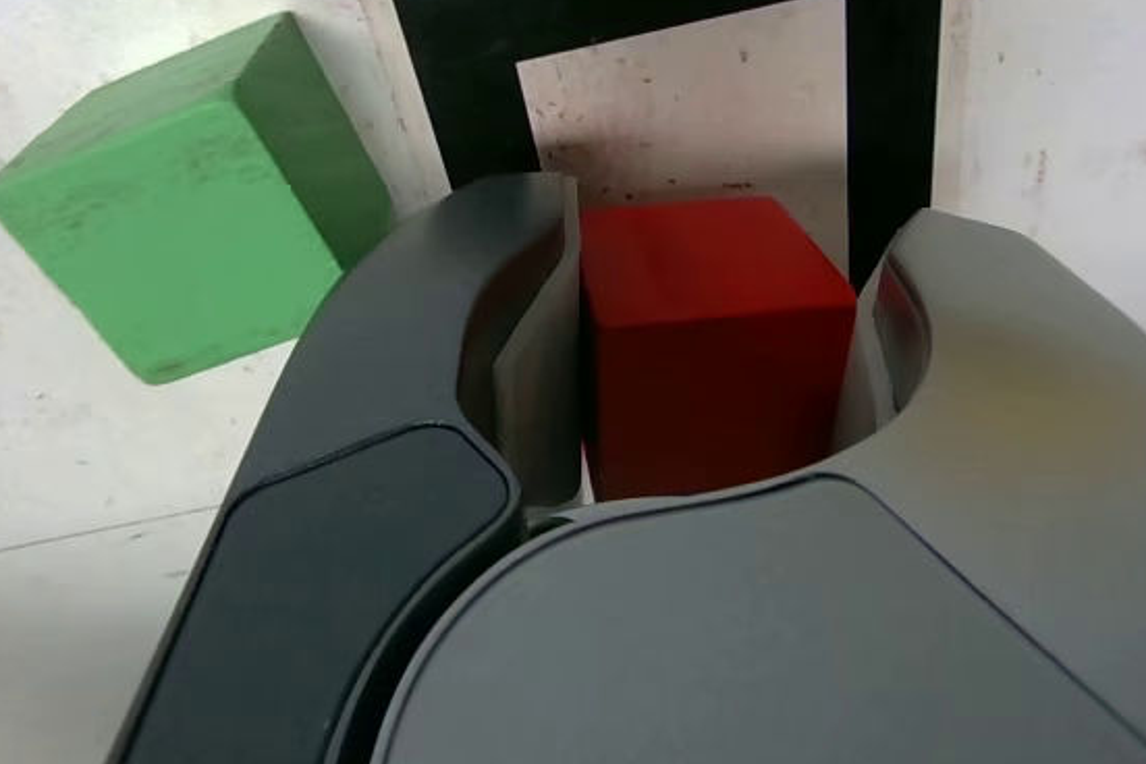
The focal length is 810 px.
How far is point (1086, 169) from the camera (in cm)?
17.0
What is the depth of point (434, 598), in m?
0.063
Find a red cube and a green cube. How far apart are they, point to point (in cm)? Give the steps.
Red cube: at (708, 331), depth ~ 11.3 cm
Green cube: at (183, 212), depth ~ 11.6 cm
Difference in the image plane ~ 7.6 cm
Depth difference = 11.6 - 11.3 = 0.3 cm
Total distance = sqrt(difference in the image plane**2 + depth difference**2) = sqrt(7.6**2 + 0.3**2) = 7.6 cm
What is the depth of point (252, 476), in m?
0.074
